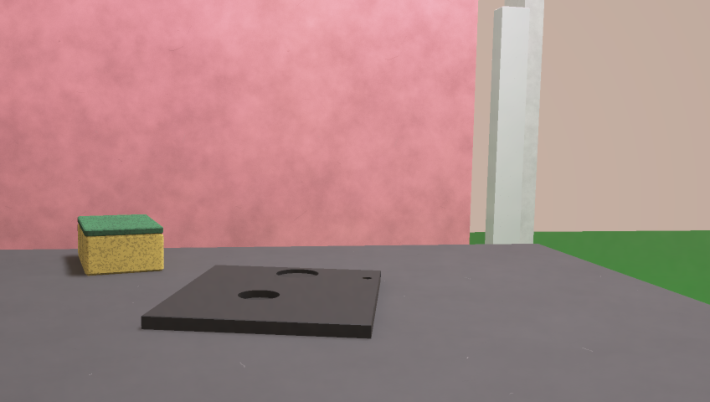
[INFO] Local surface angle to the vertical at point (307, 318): 89°
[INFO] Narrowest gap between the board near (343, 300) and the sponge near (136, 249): 50 millimeters
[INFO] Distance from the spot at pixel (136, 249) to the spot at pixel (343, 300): 221 millimeters
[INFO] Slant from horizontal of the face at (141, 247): 90°
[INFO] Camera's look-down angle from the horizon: 6°
